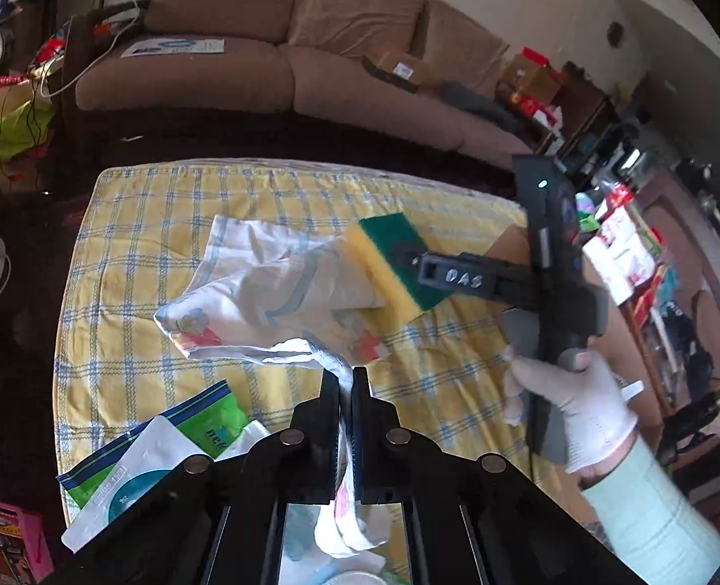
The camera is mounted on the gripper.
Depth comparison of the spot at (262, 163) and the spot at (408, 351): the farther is the spot at (262, 163).
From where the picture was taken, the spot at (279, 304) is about 206 millimeters away.
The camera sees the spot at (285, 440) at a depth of 74 millimeters.
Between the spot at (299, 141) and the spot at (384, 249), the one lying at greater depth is the spot at (299, 141).
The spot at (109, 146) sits 574 millimeters from the camera.
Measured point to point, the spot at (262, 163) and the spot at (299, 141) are 553 millimeters apart.
